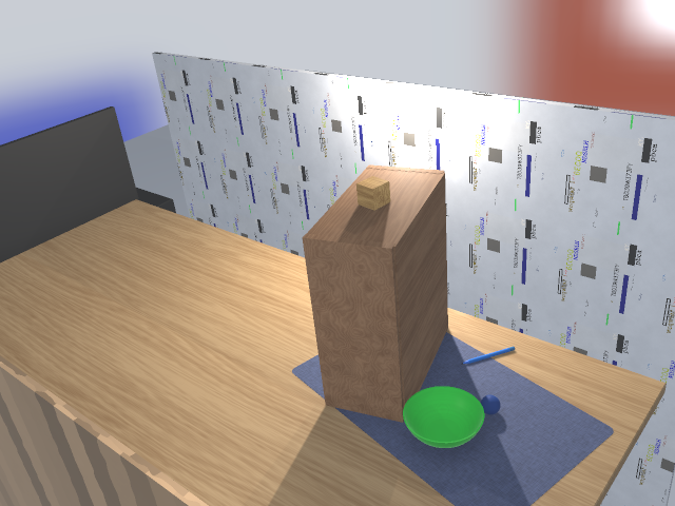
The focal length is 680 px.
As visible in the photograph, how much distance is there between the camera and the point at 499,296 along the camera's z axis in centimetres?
189.4

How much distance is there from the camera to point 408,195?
136.3 cm

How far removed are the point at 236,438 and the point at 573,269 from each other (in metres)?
0.920

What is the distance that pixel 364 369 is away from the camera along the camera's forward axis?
135.5 cm

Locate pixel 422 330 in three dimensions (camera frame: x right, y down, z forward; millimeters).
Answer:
(179, 163, 1427)

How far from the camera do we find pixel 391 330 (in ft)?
4.186

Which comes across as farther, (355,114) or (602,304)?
(355,114)

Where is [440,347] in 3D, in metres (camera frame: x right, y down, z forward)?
(0.240, 0.221, 1.586)

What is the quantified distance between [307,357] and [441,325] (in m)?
0.324

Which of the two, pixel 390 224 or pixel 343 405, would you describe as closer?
pixel 390 224

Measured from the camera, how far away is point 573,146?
5.101 feet

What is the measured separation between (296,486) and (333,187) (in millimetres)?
1076

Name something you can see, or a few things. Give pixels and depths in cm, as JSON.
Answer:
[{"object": "ball", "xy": [490, 405], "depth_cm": 135.9}, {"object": "cube", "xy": [373, 193], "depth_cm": 130.2}, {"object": "bowl", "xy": [443, 416], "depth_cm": 138.2}]

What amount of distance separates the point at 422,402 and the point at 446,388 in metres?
0.057

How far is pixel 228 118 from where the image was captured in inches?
91.17

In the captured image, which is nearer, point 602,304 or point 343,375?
point 343,375

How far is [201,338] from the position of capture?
1.708 meters

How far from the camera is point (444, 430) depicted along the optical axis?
1.350 meters
